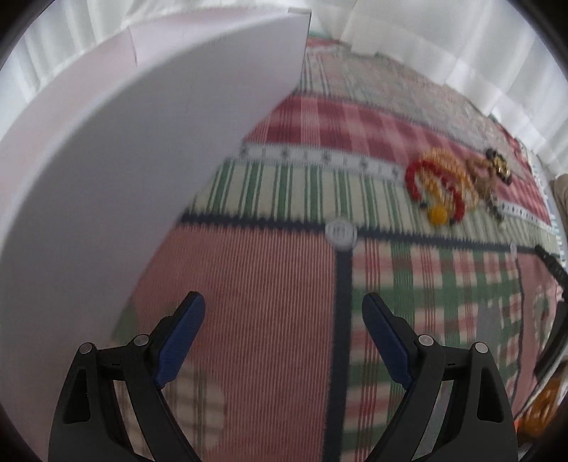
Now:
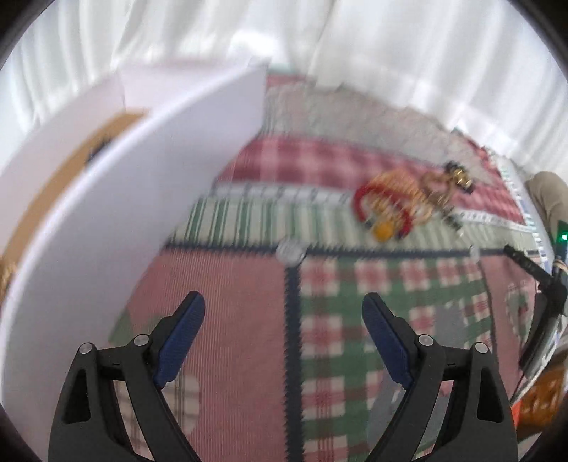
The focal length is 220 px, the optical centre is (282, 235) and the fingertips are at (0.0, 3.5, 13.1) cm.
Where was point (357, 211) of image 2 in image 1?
[411, 188]
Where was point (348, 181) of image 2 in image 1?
[397, 154]
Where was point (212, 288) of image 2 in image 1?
[244, 272]
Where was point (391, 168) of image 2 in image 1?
[438, 146]
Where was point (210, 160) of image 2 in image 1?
[238, 116]
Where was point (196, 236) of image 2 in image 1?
[221, 207]
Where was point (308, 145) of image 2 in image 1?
[351, 110]
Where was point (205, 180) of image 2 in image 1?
[232, 140]
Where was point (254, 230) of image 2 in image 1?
[296, 203]
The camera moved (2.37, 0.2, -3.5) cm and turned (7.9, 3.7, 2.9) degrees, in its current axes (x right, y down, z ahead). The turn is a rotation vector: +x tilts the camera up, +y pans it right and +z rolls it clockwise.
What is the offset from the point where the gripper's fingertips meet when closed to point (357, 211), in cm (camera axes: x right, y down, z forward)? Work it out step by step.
Match in image 1: (411, 188)
Lens distortion: too large to triangulate
Depth ≈ 21.1 cm
Right of the camera ≈ 7.6 cm
Down from the camera ≈ -2.4 cm
From the fingertips = (right, down, depth) − fingertips = (7.6, -2.4, 21.1) − (0.0, 3.5, 13.1) = (7.6, -5.9, 8.0) cm
Would closing now pinch that exact spot? no
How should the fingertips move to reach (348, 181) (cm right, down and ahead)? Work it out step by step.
Match in image 1: (397, 154)
Lens distortion: too large to triangulate
Depth ≈ 23.4 cm
Right of the camera ≈ 7.4 cm
Down from the camera ≈ -6.1 cm
From the fingertips = (right, down, depth) − fingertips = (7.4, -6.1, 23.4) − (0.0, 3.5, 13.1) = (7.4, -9.6, 10.3) cm
Would closing now pinch that exact spot? no
